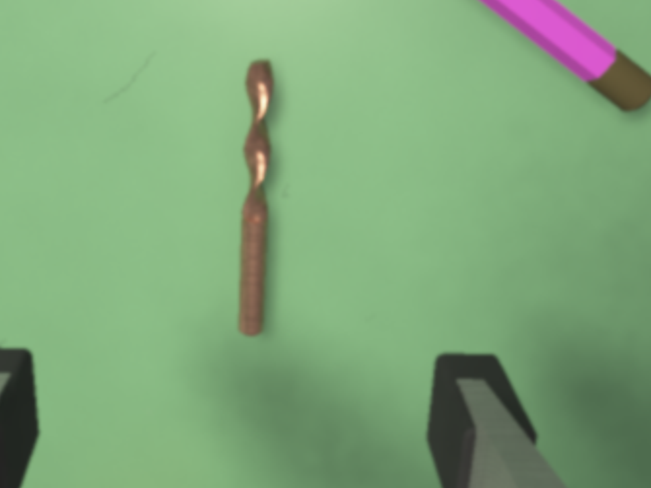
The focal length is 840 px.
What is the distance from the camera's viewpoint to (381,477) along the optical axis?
0.730ft

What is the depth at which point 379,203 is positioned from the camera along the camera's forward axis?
190mm

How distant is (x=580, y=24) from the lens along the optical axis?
16.9cm

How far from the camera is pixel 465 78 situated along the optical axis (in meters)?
0.179

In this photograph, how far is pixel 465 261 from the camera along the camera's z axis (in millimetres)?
197

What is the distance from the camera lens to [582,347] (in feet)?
0.683

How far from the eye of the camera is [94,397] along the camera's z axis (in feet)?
0.685

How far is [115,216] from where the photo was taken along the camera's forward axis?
18.8 centimetres

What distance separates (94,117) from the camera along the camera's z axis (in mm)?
178
